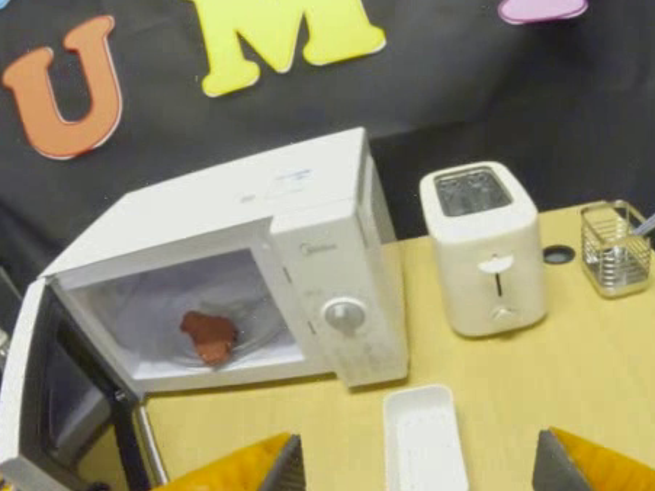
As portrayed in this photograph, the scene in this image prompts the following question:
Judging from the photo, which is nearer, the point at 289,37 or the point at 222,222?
the point at 222,222

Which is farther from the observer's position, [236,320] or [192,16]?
[192,16]

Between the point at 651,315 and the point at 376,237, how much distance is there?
1.145 ft

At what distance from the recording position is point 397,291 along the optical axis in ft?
1.858

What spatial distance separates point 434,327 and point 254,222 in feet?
0.948

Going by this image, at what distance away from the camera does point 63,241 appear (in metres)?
1.020

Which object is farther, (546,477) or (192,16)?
(192,16)

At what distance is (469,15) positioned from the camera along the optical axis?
697mm

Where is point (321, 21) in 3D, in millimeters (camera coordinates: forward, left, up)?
(762, 27, 462)

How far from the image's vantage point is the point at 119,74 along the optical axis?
2.714 ft

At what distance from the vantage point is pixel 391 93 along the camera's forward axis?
0.797 meters

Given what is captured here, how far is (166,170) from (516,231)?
2.354ft

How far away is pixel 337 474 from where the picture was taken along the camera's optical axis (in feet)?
1.399

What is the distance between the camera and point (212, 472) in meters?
0.117

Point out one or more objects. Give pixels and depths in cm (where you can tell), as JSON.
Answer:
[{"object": "wire utensil holder", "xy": [616, 246]}, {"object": "white microwave", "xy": [339, 250], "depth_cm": 42.5}, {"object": "white toaster", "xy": [485, 268], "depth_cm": 48.1}, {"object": "white rectangular dish", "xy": [427, 451], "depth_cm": 40.4}]

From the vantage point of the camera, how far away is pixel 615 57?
0.667 metres

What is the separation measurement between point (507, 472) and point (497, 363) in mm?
161

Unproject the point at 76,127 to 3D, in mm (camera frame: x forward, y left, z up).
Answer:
(882, 559, 291)
